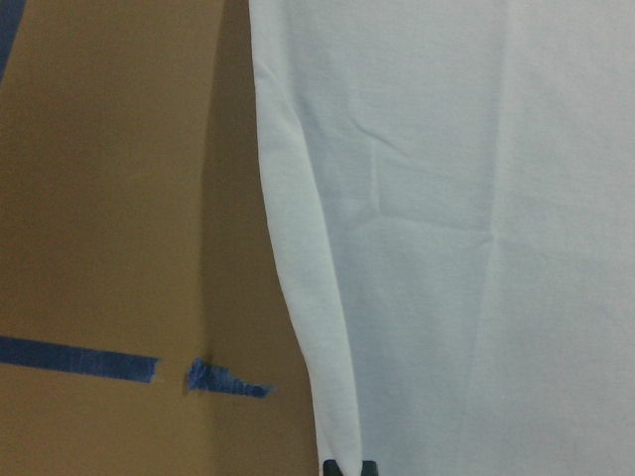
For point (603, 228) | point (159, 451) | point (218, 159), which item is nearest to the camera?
point (159, 451)

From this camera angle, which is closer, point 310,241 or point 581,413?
point 310,241

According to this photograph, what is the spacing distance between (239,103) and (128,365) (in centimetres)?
12.3

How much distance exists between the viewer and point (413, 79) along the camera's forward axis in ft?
0.74

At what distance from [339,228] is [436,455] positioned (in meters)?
0.11

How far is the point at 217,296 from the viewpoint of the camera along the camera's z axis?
196mm

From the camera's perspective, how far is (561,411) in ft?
0.69

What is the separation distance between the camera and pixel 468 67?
0.761ft

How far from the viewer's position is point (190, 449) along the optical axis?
18.6 centimetres

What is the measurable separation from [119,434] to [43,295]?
64 mm

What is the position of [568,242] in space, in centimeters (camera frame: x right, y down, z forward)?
(12.2, 0.1, 22.5)

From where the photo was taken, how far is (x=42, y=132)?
0.20 m

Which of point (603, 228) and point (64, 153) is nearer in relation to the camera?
point (64, 153)

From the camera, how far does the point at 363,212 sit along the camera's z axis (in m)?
0.21

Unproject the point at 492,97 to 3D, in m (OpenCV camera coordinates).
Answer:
(0.088, -0.072, 0.231)

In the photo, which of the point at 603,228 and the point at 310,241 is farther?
the point at 603,228

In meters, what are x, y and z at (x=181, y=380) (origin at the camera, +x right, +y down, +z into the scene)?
(-0.056, 0.057, 0.189)

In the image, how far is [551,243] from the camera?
22.4cm

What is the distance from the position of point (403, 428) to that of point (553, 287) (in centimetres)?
9.8

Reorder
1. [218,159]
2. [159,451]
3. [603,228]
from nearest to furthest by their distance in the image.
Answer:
[159,451]
[218,159]
[603,228]

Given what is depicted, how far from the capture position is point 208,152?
20.6 centimetres

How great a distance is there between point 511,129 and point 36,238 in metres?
0.22

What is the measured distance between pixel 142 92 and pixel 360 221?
0.11 metres
